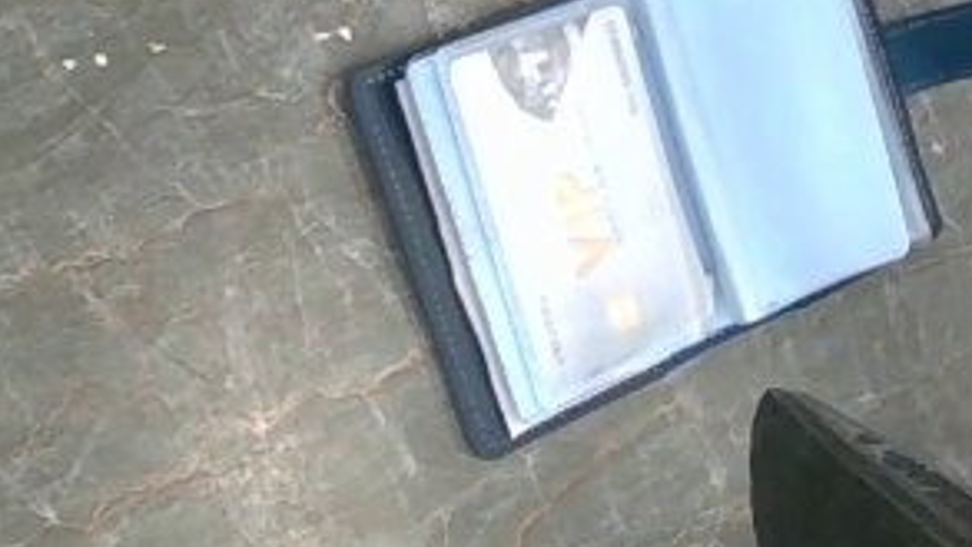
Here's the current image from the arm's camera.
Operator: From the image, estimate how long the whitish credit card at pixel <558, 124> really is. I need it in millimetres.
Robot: 93 mm.
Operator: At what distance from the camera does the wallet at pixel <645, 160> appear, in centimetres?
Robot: Maybe 37.0 cm.
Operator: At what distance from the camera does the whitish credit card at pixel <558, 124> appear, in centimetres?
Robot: It's 36.0 cm away.
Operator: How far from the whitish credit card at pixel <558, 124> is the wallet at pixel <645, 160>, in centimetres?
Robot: They're about 2.7 cm apart.
